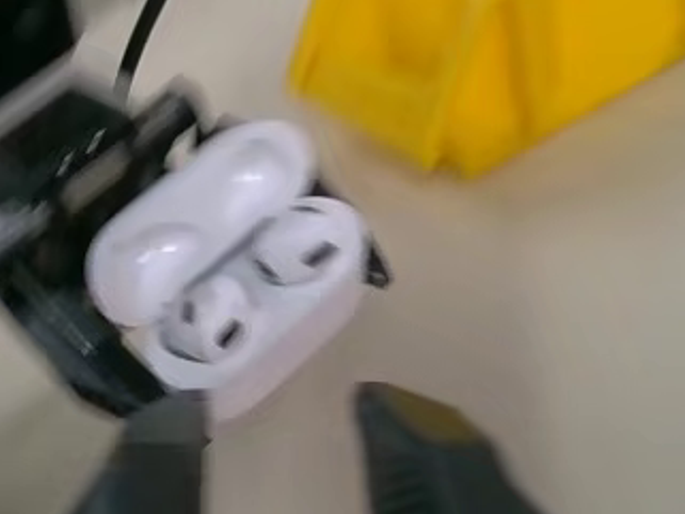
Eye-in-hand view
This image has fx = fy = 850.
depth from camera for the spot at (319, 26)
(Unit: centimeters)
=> 42.7 centimeters
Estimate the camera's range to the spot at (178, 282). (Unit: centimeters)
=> 17.4 centimeters
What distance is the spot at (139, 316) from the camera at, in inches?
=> 7.0 inches
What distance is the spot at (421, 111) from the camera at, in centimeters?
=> 35.9 centimeters
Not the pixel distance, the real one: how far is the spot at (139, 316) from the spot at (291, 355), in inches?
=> 1.3 inches
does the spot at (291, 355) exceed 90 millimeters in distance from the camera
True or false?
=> true
